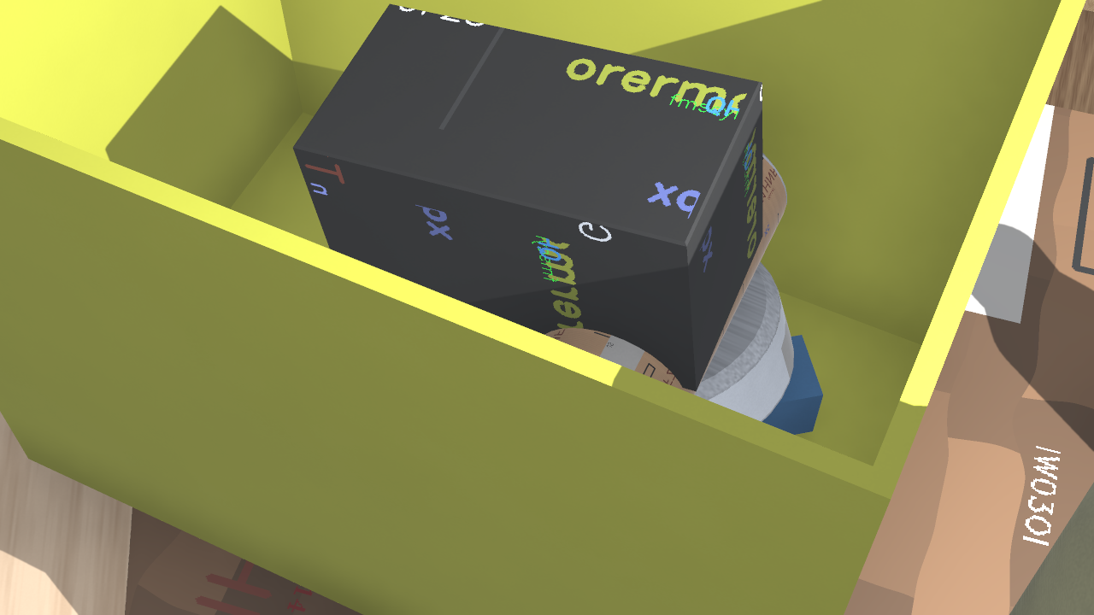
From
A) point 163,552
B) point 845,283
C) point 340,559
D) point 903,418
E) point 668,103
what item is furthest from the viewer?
point 845,283

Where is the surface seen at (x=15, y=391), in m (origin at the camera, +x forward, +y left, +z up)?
(0.520, 0.183, -0.029)

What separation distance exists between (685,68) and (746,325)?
4.22 inches

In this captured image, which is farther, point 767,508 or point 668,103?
point 668,103

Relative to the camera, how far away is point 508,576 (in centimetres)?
44.8

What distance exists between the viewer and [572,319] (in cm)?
46.9

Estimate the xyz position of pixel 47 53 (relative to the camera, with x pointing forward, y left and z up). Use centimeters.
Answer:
(48.4, 16.0, 8.2)

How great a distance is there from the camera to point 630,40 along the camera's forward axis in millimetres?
538

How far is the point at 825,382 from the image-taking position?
0.589 m

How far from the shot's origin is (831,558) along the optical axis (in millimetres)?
350

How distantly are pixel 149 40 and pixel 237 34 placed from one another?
0.060 meters

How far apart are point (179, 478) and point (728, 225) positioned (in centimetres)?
20.7

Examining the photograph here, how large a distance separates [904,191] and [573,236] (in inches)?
6.23

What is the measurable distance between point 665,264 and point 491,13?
0.572 feet

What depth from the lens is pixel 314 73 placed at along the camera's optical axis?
0.641 m

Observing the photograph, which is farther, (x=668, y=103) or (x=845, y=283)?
(x=845, y=283)

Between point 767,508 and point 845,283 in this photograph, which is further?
point 845,283

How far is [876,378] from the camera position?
1.935 ft

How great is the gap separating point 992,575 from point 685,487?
237 mm

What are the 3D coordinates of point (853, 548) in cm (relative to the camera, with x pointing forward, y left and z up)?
(34.2, -7.0, -5.5)

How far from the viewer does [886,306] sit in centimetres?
58.9

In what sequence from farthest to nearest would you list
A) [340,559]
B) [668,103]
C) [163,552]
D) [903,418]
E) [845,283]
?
[845,283]
[163,552]
[340,559]
[668,103]
[903,418]

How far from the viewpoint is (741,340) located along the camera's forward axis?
1.702 ft
